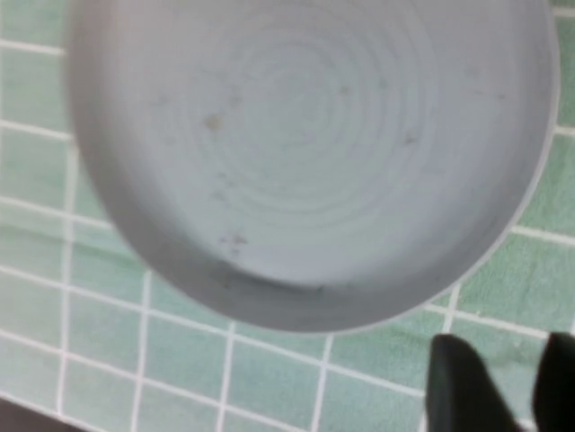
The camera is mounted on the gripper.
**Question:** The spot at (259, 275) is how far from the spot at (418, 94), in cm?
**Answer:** about 10.4 cm

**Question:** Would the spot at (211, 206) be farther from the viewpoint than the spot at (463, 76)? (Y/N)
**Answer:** Y

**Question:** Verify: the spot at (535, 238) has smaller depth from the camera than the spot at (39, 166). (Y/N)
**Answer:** Y

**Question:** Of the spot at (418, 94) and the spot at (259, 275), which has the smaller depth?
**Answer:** the spot at (418, 94)

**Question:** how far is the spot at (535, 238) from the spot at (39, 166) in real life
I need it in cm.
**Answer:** about 23.4 cm

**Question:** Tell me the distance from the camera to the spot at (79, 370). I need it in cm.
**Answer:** about 30.6 cm

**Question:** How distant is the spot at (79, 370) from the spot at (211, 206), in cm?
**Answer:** about 13.6 cm

